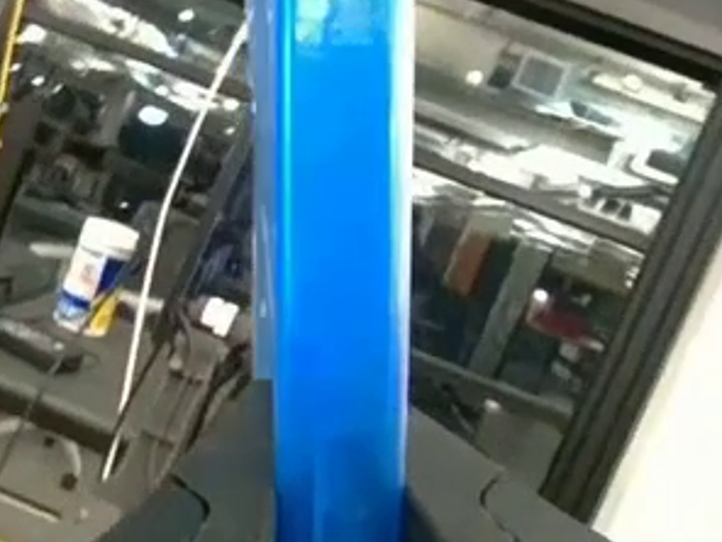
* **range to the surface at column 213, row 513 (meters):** 0.07
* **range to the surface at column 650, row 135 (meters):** 3.75
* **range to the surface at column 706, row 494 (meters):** 3.21
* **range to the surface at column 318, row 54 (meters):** 0.07
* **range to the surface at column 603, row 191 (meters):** 3.80
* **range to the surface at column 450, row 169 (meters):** 3.79
